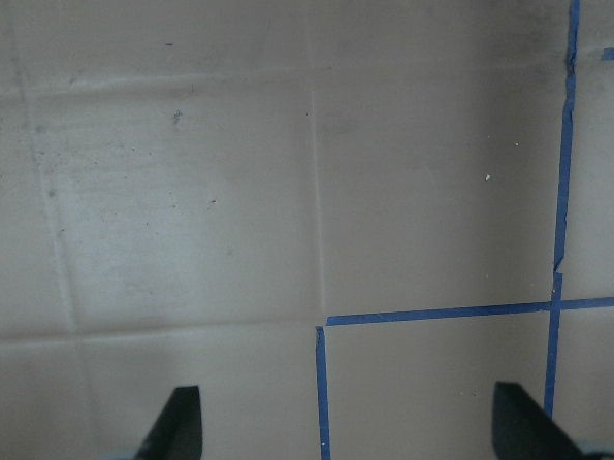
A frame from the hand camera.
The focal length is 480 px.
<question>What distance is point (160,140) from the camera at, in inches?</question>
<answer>16.9 inches</answer>
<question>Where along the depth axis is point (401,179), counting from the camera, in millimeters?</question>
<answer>443 millimeters</answer>
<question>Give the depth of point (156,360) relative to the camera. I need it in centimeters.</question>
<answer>48.5 centimeters</answer>
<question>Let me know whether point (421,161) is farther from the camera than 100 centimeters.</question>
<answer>no</answer>
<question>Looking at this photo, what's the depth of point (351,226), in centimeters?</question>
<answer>45.4 centimeters</answer>
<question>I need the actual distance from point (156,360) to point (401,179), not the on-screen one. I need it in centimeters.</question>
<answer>30.1 centimeters</answer>
